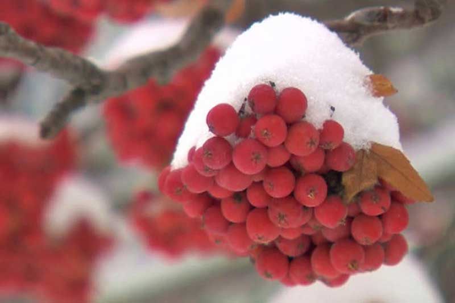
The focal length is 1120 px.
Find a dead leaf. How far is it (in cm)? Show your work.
Location: (399, 172)
Edges: (371, 144), (431, 201)
Size in the image = √((431 − 371)² + (201 − 144)²) = 83 px
Actual size ≈ 2.1 cm
Distance from the camera = focal length × actual size ÷ size in the image = 1120 × 2.1 ÷ 83 = 28.3 cm
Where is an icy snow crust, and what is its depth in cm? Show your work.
Location: (301, 71)
Edges: (211, 76), (381, 98)
Size in the image = √((381 − 211)² + (98 − 76)²) = 171 px
Actual size ≈ 4.4 cm
Distance from the camera = focal length × actual size ÷ size in the image = 1120 × 4.4 ÷ 171 = 28.8 cm
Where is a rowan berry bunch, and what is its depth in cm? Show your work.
Location: (288, 193)
Edges: (207, 140), (397, 262)
Size in the image = √((397 − 207)² + (262 − 140)²) = 226 px
Actual size ≈ 5.6 cm
Distance from the camera = focal length × actual size ÷ size in the image = 1120 × 5.6 ÷ 226 = 27.8 cm
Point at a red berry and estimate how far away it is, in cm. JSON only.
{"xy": [233, 179], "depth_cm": 27.4}
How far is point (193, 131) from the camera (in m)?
0.298
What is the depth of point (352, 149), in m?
0.279
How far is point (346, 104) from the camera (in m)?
0.286
